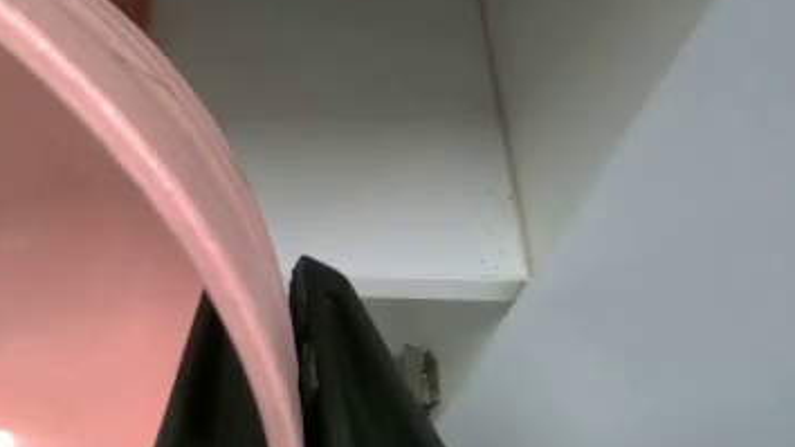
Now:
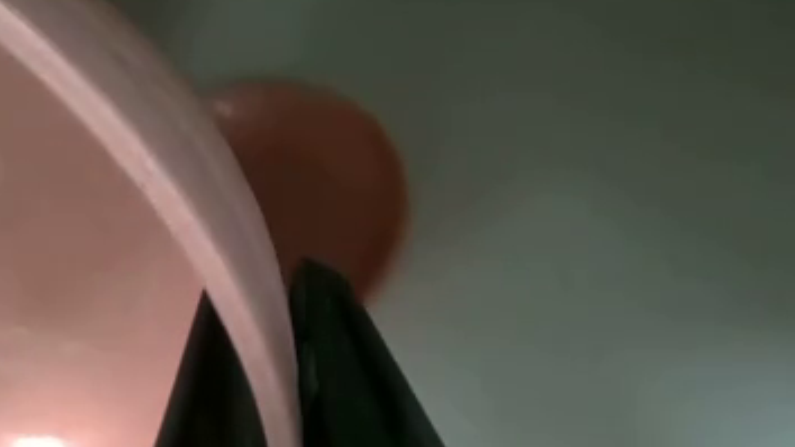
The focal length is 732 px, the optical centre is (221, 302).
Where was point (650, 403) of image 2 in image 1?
[287, 155]
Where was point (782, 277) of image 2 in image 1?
[377, 85]
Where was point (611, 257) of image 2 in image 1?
[279, 66]
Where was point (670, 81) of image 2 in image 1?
out of view
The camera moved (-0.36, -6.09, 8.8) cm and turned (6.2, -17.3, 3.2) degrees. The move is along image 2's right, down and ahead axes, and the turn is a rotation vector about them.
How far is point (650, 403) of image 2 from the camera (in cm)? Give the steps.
Match in image 1: (287, 155)
Lens distortion: small
Without the rotation = (287, 155) rotated by (-6.2, 17.3, -3.2) degrees = (513, 219)
Parallax in y = 219 − 403 = -184 px
Pixels from centre = 219 − 302 = -83 px
Depth = (focal length × move down − pixels from centre × move ahead) / parallax = (732 × (-6.09) − (-83) × 8.8) / (-184) = (-4457.88 − (-730.4)) / (-184) = -3727.48 / (-184) = 20.3 cm
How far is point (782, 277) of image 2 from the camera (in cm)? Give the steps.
Match in image 1: (377, 85)
Lens distortion: too large to triangulate
Estimated depth ≈ 20.7 cm
